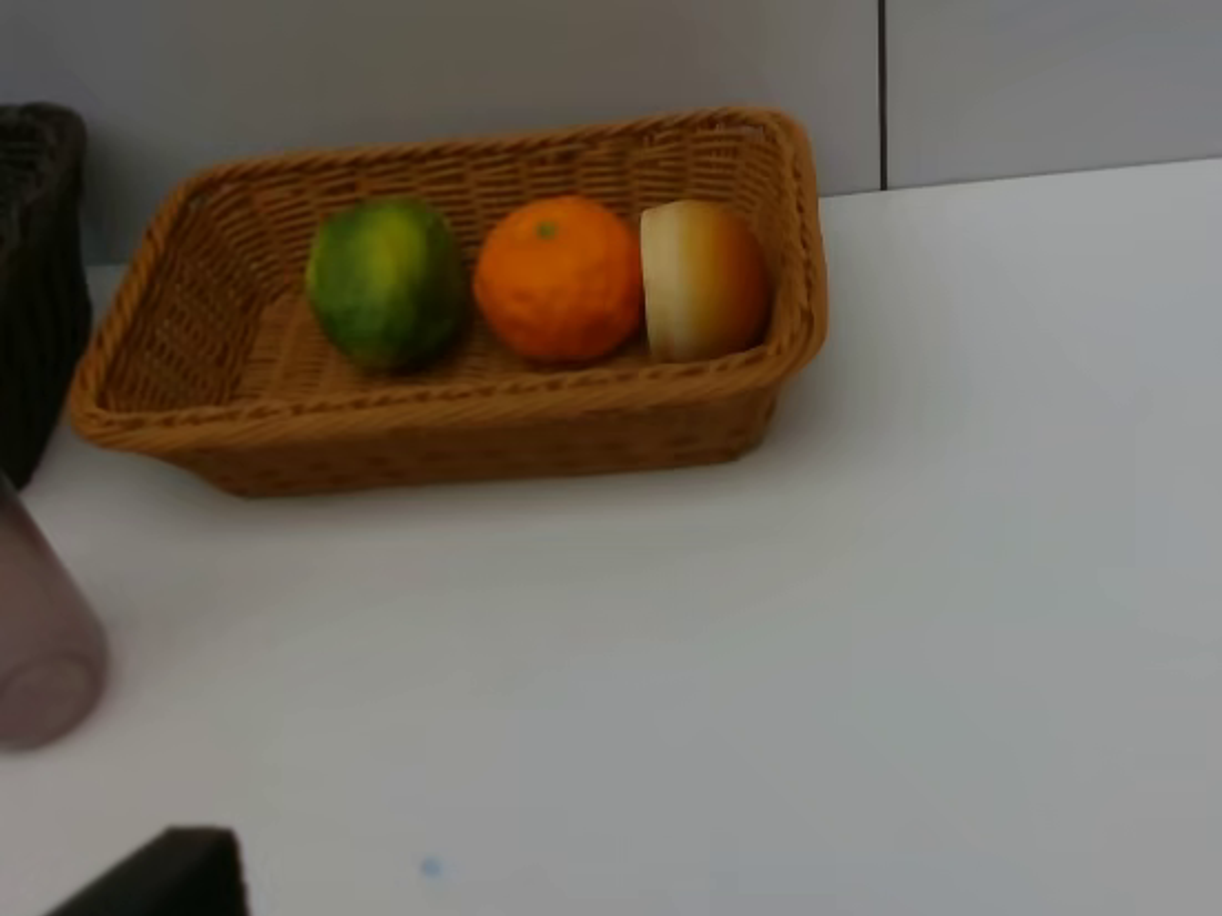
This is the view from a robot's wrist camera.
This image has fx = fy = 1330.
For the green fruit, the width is 5.9 cm.
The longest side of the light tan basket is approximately 26.0 cm.
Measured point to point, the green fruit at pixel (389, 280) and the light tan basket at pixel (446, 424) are 8.6 cm apart.
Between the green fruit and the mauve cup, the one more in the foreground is the mauve cup.
